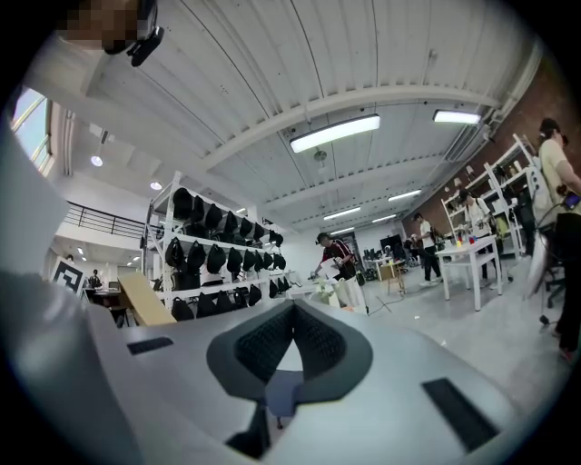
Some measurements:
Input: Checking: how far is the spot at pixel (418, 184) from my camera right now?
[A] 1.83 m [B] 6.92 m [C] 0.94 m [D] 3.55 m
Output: D
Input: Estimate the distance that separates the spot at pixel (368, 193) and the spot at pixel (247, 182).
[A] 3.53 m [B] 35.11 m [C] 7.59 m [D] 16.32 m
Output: A
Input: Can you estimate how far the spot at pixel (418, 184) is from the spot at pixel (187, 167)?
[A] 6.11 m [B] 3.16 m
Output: A
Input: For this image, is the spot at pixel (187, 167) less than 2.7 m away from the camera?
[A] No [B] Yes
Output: B
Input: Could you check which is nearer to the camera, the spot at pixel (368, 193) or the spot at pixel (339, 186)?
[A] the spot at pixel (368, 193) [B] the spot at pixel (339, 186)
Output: B
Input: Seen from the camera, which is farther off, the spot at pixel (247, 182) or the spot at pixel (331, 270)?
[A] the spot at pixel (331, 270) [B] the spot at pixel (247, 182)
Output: B
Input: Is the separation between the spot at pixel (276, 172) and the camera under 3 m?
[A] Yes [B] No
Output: A
